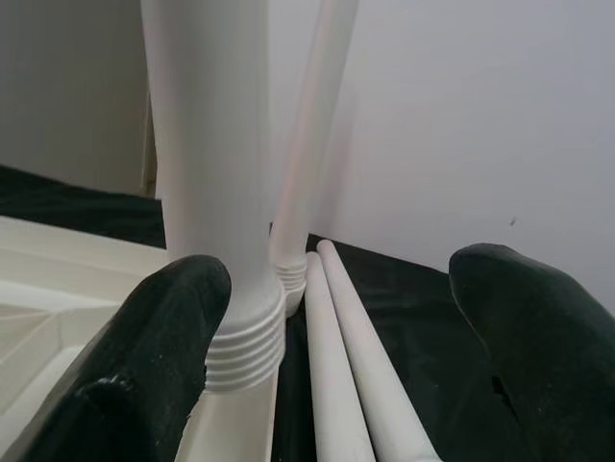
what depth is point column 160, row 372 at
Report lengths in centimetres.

6.2

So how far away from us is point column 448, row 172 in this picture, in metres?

0.517

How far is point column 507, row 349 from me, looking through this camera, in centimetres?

7.6

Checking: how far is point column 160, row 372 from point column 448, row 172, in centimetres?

51.0

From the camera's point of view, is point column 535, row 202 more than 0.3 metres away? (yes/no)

Yes.

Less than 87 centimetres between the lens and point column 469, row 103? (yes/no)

Yes.

